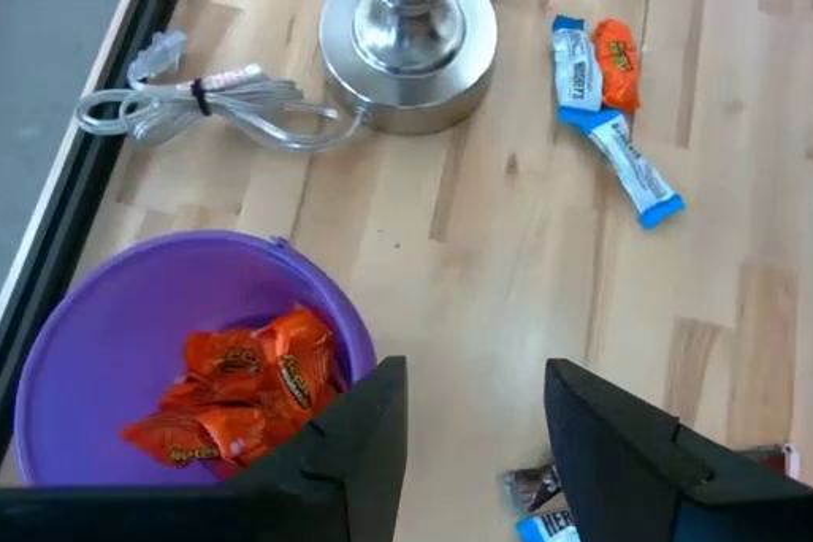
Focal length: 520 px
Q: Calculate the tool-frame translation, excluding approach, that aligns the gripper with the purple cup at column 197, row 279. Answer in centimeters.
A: Left 13.4 cm and down 3.1 cm
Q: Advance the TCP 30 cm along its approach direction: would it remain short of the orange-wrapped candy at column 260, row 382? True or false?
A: False
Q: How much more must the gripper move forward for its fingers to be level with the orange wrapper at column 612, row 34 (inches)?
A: 12.9 in
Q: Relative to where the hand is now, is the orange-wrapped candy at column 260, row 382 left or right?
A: Left
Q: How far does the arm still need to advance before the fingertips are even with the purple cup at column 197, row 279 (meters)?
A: 0.157 m
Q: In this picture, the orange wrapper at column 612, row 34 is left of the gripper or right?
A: Right
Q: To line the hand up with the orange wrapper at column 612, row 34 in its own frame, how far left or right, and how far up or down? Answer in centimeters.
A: Right 12.4 cm and up 10.6 cm
